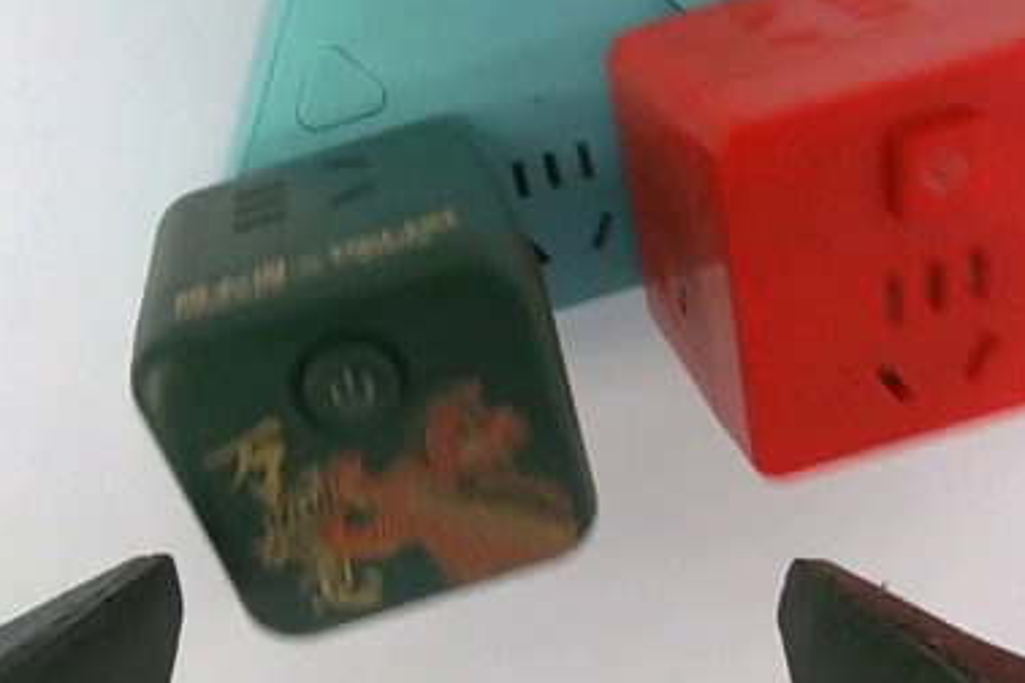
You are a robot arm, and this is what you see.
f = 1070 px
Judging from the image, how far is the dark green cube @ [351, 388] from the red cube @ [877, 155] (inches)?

That's roughly 3.1 inches.

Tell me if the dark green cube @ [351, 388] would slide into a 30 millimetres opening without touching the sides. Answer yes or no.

no

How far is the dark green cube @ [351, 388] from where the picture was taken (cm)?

15.2 centimetres from the camera.

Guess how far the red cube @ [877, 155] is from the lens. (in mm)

Around 143 millimetres.

